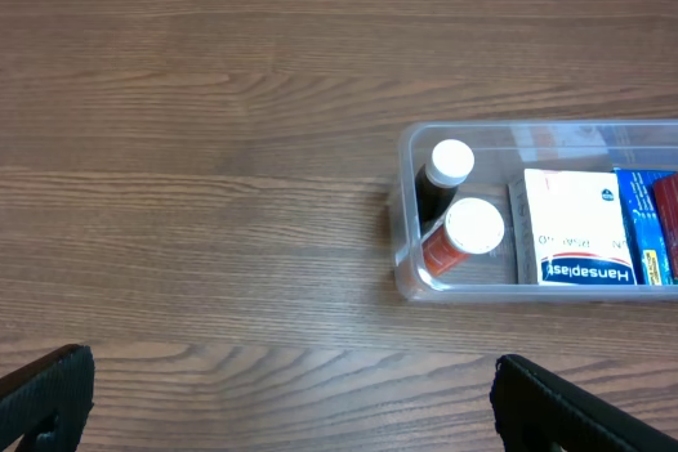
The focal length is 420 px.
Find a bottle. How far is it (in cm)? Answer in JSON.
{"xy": [468, 235], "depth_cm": 24.7}
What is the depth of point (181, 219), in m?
0.398
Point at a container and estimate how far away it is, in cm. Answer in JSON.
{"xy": [575, 144], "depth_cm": 34.3}
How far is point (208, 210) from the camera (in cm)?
40.1
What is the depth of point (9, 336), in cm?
36.1
